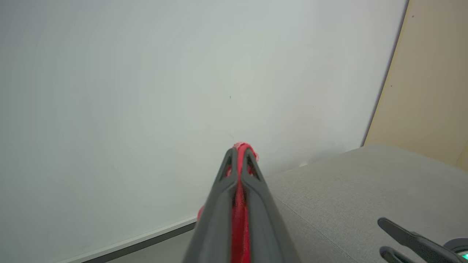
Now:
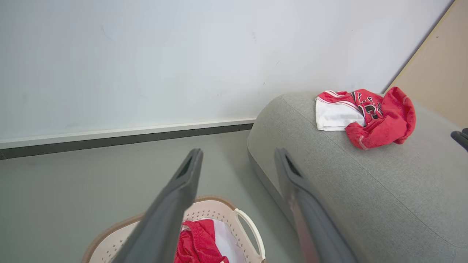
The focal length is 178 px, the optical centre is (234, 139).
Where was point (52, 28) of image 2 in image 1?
[75, 177]
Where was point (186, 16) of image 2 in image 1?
[176, 141]
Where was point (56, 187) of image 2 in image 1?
out of view
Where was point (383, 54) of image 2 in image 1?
[348, 113]
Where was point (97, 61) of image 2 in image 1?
[109, 191]
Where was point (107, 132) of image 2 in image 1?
[118, 245]
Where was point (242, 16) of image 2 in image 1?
[219, 128]
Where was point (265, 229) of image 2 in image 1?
out of view
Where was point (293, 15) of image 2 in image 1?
[259, 114]
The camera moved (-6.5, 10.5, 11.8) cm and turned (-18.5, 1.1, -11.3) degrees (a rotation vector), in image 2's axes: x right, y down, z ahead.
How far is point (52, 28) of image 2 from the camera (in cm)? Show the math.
In image 1: (75, 177)
Lens distortion: too large to triangulate
Estimated depth ≈ 36.9 cm
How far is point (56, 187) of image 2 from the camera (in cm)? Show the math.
In image 1: out of view, so can't triangulate
Estimated depth ≈ 46.6 cm
